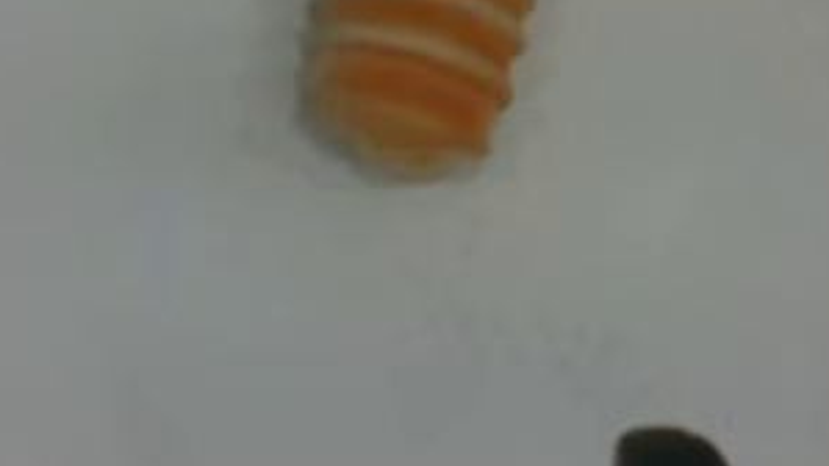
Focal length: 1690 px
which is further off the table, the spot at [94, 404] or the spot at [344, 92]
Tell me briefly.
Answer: The spot at [344, 92] is higher.
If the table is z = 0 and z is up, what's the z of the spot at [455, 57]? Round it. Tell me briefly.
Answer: It's 3 cm up.
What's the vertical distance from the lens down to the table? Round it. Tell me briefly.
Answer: It's 45 cm up.
